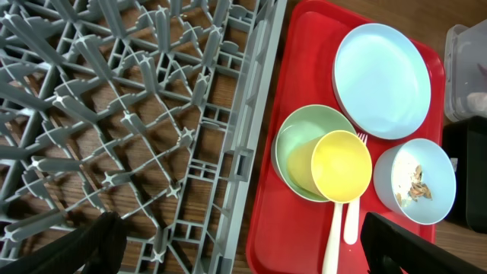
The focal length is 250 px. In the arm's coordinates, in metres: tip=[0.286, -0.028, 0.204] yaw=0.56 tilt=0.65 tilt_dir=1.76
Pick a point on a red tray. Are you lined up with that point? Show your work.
Red tray: pixel (291, 220)
Going straight down, the gripper lands at: (196, 189)
Offset right in the picture ≈ 0.129 m
Offset up in the picture ≈ -0.043 m
Picture right, in the arm's axes = (cos(yaw), sin(yaw)) = (cos(0.56), sin(0.56)) = (0.847, 0.531)
Picture up, in the arm's axes = (-sin(yaw), cos(yaw)) = (-0.531, 0.847)
Move = offset right × picture right + offset up × picture up = 0.129 × (0.847, 0.531) + (-0.043) × (-0.531, 0.847) = (0.132, 0.032) m
Target = tip + move = (0.286, -0.028) + (0.132, 0.032) = (0.418, 0.004) m
Distance to move = √(0.132² + 0.032²) = 0.136 m
Lined up (within 0.02 m)? 0.136 ≥ 0.02, so no
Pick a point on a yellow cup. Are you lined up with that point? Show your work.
Yellow cup: pixel (330, 162)
Going straight down, the gripper lands at: (196, 189)
Offset right in the picture ≈ 0.168 m
Offset up in the picture ≈ 0.034 m
Picture right, in the arm's axes = (cos(yaw), sin(yaw)) = (cos(0.56), sin(0.56)) = (0.847, 0.531)
Picture up, in the arm's axes = (-sin(yaw), cos(yaw)) = (-0.531, 0.847)
Move = offset right × picture right + offset up × picture up = 0.168 × (0.847, 0.531) + 0.034 × (-0.531, 0.847) = (0.124, 0.118) m
Target = tip + move = (0.286, -0.028) + (0.124, 0.118) = (0.410, 0.090) m
Distance to move = √(0.124² + 0.118²) = 0.171 m
Lined up (within 0.02 m)? 0.171 ≥ 0.02, so no
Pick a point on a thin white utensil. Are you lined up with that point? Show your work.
Thin white utensil: pixel (351, 229)
Going straight down, the gripper lands at: (196, 189)
Offset right in the picture ≈ 0.216 m
Offset up in the picture ≈ -0.058 m
Picture right, in the arm's axes = (cos(yaw), sin(yaw)) = (cos(0.56), sin(0.56)) = (0.847, 0.531)
Picture up, in the arm's axes = (-sin(yaw), cos(yaw)) = (-0.531, 0.847)
Move = offset right × picture right + offset up × picture up = 0.216 × (0.847, 0.531) + (-0.058) × (-0.531, 0.847) = (0.214, 0.066) m
Target = tip + move = (0.286, -0.028) + (0.214, 0.066) = (0.500, 0.038) m
Distance to move = √(0.214² + 0.066²) = 0.224 m
Lined up (within 0.02 m)? 0.224 ≥ 0.02, so no
